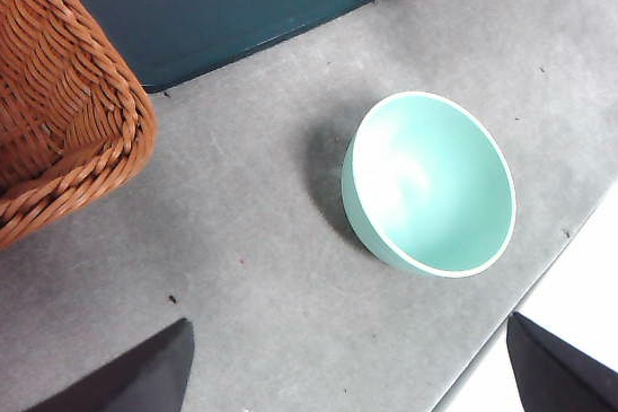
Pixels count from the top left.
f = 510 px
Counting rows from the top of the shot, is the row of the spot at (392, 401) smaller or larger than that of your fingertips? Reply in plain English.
The row number is larger for the spot at (392, 401).
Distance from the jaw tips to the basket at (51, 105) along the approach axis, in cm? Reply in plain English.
To be level with the basket at (51, 105), the gripper must still advance 15.2 cm.
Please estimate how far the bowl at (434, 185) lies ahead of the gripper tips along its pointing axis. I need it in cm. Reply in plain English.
The axial distance from the jaws to the bowl at (434, 185) is 25.4 cm.
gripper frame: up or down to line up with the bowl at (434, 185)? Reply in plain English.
To aim directly at the bowl at (434, 185), the end effector must shift, in its own frame, down.
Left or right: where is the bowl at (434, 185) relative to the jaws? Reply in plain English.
The bowl at (434, 185) lies to the gripper's right.
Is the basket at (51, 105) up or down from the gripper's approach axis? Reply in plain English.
To aim directly at the basket at (51, 105), the end effector must shift, in its own frame, up.
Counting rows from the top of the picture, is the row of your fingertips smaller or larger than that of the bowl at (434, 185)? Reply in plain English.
The row number is larger for the fingertips.
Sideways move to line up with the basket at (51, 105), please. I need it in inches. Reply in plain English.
The left/right gap between the gripper fingers and the basket at (51, 105) measures 5.9 in left.
